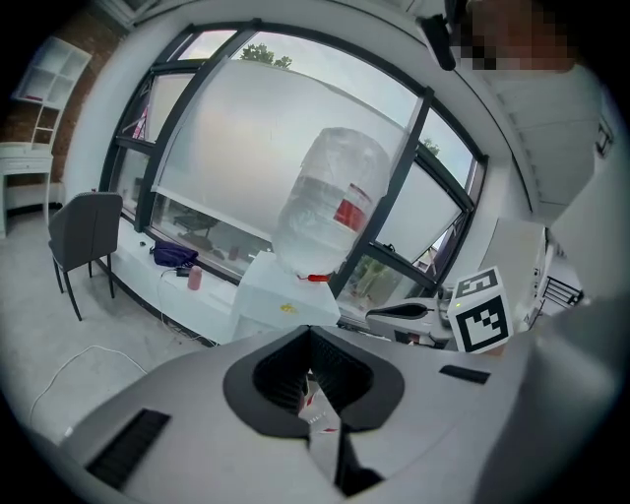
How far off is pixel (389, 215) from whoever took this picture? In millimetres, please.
approx. 1133 millimetres
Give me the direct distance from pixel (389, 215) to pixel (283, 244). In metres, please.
approx. 1.068 metres
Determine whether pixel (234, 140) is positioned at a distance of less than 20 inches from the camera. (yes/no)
no
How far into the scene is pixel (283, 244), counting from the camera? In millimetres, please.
approx. 382 millimetres
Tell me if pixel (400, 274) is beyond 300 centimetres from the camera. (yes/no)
no
